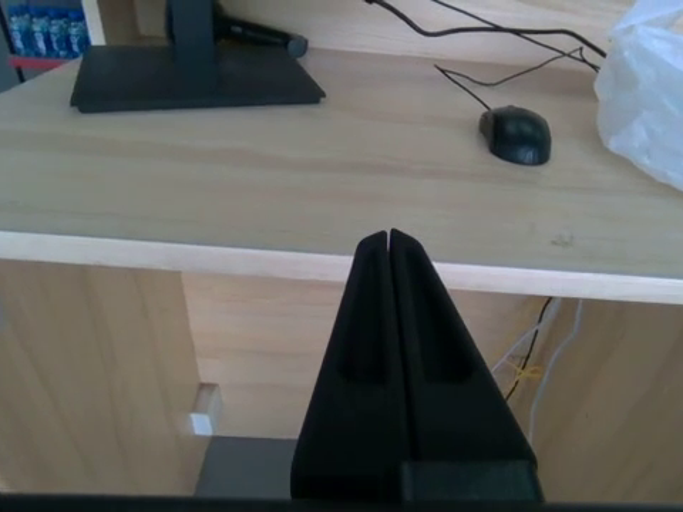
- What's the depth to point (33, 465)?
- roughly 47.2 centimetres
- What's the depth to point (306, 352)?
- roughly 98.9 centimetres
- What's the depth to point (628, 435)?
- roughly 67.6 centimetres
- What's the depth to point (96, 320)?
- roughly 57.0 centimetres
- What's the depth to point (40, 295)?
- roughly 46.8 centimetres
